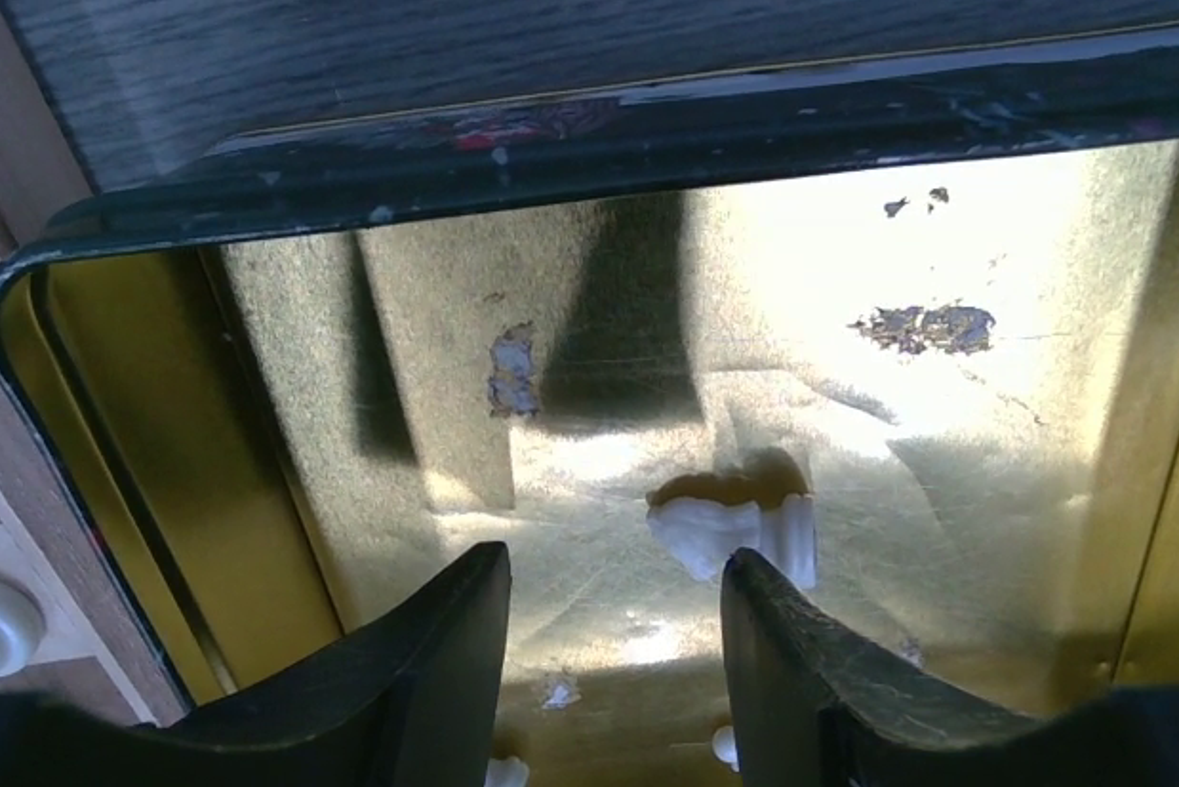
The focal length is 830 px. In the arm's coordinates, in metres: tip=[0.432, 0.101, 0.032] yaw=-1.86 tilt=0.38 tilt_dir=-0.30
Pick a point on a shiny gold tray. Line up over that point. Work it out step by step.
Shiny gold tray: pixel (1126, 488)
Spot straight below the gripper: (610, 519)
Gap right in the picture ≈ 0.100 m
Gap up in the picture ≈ 0.006 m
Picture right, in the arm's axes = (cos(yaw), sin(yaw)) = (cos(-1.86), sin(-1.86)) = (-0.285, -0.958)
Picture up, in the arm's axes = (-sin(yaw), cos(yaw)) = (0.958, -0.285)
Move = gap right × picture right + gap up × picture up = 0.100 × (-0.285, -0.958) + 0.006 × (0.958, -0.285) = (-0.023, -0.098) m
Target = tip + move = (0.432, 0.101) + (-0.023, -0.098) = (0.409, 0.003) m
Length of the move = √((-0.023)² + (-0.098)²) = 0.101 m
Lined up before moving (within 0.02 m)? 0.101 ≥ 0.02, so no
